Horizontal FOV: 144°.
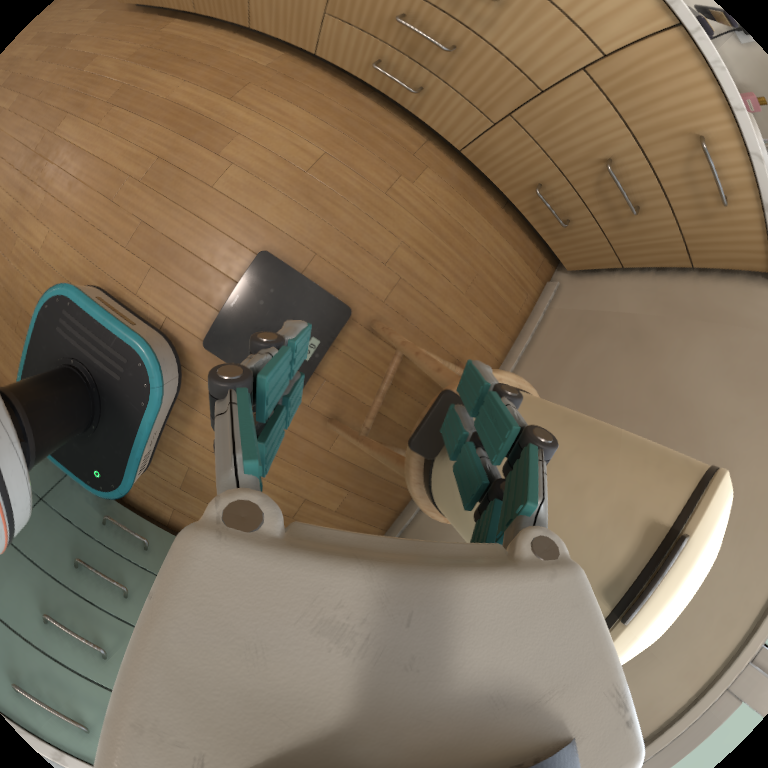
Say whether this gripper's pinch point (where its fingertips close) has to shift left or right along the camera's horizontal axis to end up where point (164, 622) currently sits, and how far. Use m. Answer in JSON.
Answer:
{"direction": "left", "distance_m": 0.028}

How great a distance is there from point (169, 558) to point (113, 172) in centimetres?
110.6

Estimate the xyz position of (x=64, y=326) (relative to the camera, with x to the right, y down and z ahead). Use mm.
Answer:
(-726, -131, 409)

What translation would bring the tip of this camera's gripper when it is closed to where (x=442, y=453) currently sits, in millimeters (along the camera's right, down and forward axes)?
(82, 91, 262)

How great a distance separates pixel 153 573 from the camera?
519 millimetres

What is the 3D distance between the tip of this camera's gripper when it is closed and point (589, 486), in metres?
0.210

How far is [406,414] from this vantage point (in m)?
0.931

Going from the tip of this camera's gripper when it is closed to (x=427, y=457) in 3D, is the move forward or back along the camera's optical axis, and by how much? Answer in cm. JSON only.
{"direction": "forward", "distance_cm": 25.0}

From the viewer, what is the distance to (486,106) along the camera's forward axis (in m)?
0.491

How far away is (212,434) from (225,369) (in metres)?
0.820

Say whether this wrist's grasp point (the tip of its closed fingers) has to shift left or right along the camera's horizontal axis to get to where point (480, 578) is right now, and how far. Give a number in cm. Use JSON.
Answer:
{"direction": "right", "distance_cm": 1.8}

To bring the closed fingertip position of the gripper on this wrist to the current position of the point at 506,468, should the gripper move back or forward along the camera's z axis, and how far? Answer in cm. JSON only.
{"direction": "back", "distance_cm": 4.3}

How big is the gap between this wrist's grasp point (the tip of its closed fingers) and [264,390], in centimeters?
6.6

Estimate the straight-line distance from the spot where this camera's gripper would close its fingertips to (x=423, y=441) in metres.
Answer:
0.258

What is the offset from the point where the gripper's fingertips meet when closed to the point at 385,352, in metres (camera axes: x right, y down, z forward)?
(0.006, -0.095, 0.720)

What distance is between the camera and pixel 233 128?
1.904 ft

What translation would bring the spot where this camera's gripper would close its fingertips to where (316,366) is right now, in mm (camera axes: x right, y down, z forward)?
(-177, -52, 645)

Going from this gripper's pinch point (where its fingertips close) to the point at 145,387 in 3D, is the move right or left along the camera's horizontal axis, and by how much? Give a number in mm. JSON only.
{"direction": "left", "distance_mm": 507}

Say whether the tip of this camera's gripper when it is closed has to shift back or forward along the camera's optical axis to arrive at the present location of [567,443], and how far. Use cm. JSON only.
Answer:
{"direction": "forward", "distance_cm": 12.0}

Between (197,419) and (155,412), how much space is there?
0.700ft
